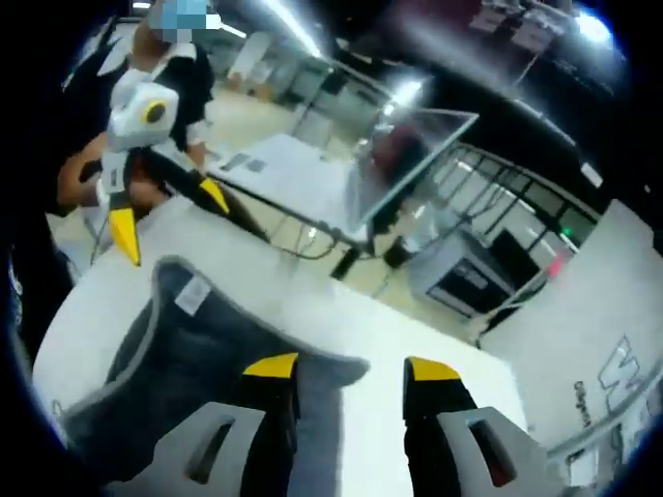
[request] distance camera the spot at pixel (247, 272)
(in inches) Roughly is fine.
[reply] Looks like 14 inches.
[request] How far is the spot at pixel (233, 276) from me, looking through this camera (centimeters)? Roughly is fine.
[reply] It's roughly 33 centimeters from the lens.
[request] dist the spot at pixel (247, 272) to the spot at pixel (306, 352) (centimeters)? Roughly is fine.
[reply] approx 18 centimeters
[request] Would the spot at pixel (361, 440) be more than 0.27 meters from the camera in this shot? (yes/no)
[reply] No
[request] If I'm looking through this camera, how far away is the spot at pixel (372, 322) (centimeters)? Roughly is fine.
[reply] 35 centimeters or so.
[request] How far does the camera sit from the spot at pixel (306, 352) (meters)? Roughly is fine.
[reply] I'd estimate 0.26 meters.
